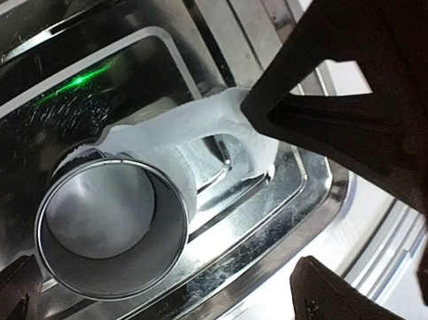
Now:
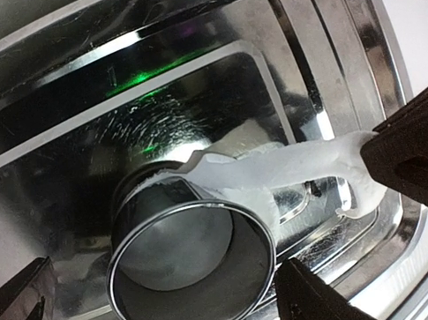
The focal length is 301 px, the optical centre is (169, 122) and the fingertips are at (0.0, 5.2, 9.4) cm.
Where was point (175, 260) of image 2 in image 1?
[107, 226]
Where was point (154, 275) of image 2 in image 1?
[89, 243]
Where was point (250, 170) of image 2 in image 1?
[145, 133]
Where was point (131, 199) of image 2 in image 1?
[55, 173]
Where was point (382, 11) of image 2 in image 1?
out of view
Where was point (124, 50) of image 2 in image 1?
[49, 41]
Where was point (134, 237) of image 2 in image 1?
[52, 194]
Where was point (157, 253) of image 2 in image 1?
[89, 220]
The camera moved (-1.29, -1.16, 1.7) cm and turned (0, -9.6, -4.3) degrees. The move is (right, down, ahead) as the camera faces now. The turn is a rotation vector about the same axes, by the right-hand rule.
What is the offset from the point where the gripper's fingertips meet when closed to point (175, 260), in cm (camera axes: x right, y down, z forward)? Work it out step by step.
Match in image 1: (107, 226)
Lens distortion: too large to triangulate
Depth by eye: about 12.0 cm
Right of the camera: about 0.3 cm
Down from the camera: about 5.9 cm
From the fingertips = (right, down, depth) - fingertips = (0.3, 5.9, 12.0) - (0.0, 5.2, 9.4) = (0.3, 0.7, 2.6) cm
Between the fingers? no
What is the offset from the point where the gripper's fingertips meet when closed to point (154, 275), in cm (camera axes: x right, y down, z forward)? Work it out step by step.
Match in image 1: (89, 243)
Lens distortion: too large to triangulate
Depth by eye: about 11.8 cm
Right of the camera: about -0.6 cm
Down from the camera: about 6.6 cm
From the fingertips = (right, down, depth) - fingertips = (-0.6, 6.6, 11.8) - (0.0, 5.2, 9.4) = (-0.6, 1.4, 2.4) cm
Between the fingers? no
